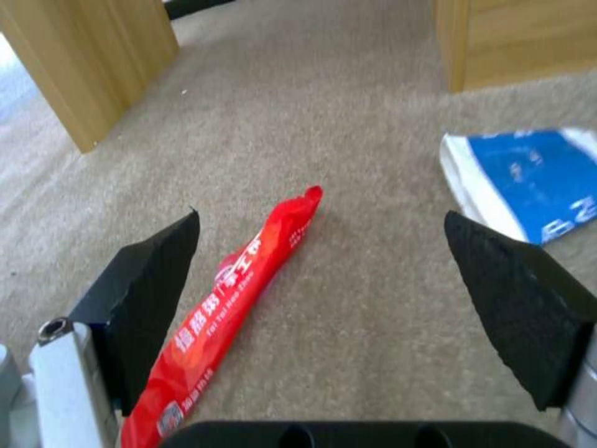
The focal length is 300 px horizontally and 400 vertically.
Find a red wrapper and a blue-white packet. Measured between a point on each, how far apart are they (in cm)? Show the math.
Red wrapper: at (249, 280), depth ≈ 29.6 cm
Blue-white packet: at (535, 180), depth ≈ 26.2 cm
Gap in the image plane ≈ 26.5 cm
Depth gap = 29.6 - 26.2 = 3.4 cm
Distance = sqrt(gap in the image plane^2 + depth gap^2) = sqrt(26.5^2 + 3.4^2) = 26.7 cm
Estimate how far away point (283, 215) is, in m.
0.320
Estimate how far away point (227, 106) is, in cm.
60.4
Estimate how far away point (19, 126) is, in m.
0.901
